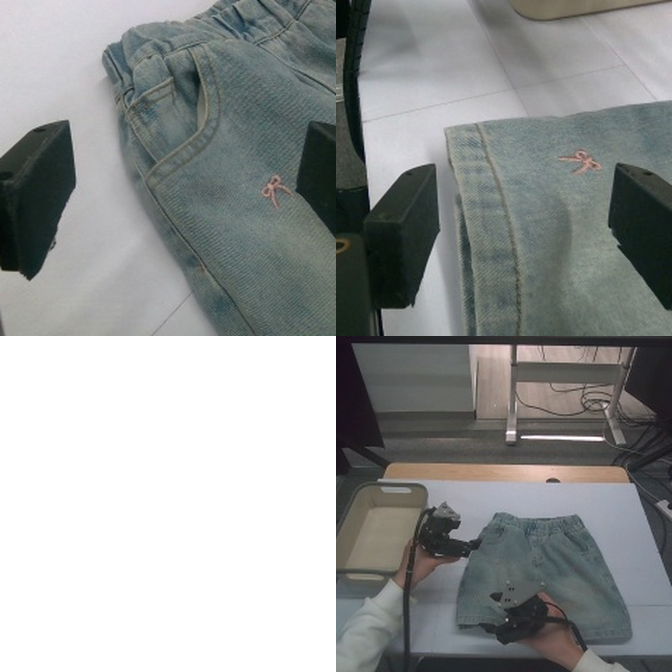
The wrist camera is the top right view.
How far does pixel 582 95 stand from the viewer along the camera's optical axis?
220mm

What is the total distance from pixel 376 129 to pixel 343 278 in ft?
0.522

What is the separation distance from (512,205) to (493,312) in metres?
0.050

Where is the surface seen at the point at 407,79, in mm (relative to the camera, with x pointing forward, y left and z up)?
(224, 71, 65)

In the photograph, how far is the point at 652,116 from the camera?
0.625 ft

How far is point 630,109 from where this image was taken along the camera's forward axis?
0.194 metres

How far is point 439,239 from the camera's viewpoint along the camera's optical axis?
15.9cm

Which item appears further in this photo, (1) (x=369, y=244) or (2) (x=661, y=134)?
(2) (x=661, y=134)

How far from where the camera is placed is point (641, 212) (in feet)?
0.277

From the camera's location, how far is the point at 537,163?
17.4 cm

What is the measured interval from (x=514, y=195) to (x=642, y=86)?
139mm

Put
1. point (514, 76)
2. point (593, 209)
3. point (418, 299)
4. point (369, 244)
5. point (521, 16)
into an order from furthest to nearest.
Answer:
point (521, 16) → point (514, 76) → point (593, 209) → point (418, 299) → point (369, 244)

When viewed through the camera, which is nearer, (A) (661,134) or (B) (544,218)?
(B) (544,218)

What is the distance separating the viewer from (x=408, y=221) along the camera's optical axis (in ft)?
0.239

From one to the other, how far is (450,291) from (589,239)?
0.073 m

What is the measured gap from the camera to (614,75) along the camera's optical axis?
0.760ft

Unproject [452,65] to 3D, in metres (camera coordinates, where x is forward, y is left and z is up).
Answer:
(0.234, 0.040, 0.078)

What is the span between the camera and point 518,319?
0.133 metres

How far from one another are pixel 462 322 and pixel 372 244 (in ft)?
0.288

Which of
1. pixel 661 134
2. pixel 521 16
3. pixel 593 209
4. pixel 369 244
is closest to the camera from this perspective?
pixel 369 244

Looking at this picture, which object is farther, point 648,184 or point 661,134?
point 661,134

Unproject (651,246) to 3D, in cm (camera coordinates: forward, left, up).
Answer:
(8.0, -3.8, -2.0)

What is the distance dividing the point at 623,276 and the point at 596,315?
0.024 metres
